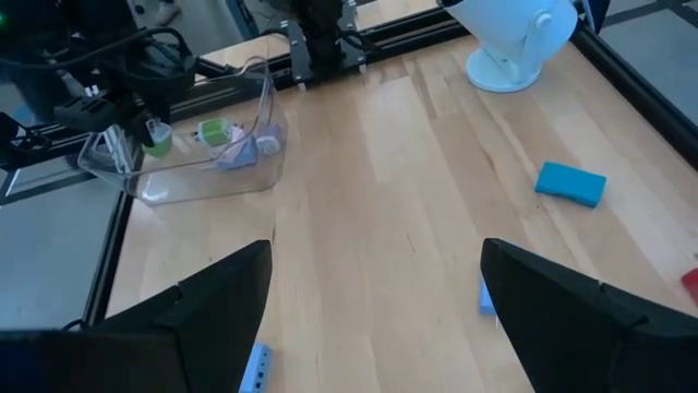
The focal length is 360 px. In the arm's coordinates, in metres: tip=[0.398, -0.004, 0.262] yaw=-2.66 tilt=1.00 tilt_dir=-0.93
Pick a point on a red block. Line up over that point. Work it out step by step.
Red block: pixel (689, 278)
Going straight down, the gripper lands at: (429, 383)
Offset right in the picture ~ 0.239 m
Offset up in the picture ~ 0.076 m
Picture right, in the arm's axes = (cos(yaw), sin(yaw)) = (cos(-2.66), sin(-2.66)) = (-0.886, -0.463)
Picture up, in the arm's axes = (-sin(yaw), cos(yaw)) = (0.463, -0.886)
Move = offset right * picture right + offset up * picture up = 0.239 * (-0.886, -0.463) + 0.076 * (0.463, -0.886) = (-0.177, -0.178) m
Target = tip + move = (0.398, -0.004) + (-0.177, -0.178) = (0.221, -0.182) m
Length of the move = sqrt((-0.177)**2 + (-0.178)**2) = 0.251 m
Lined up already (within 0.02 m)? 0.251 >= 0.02, so no
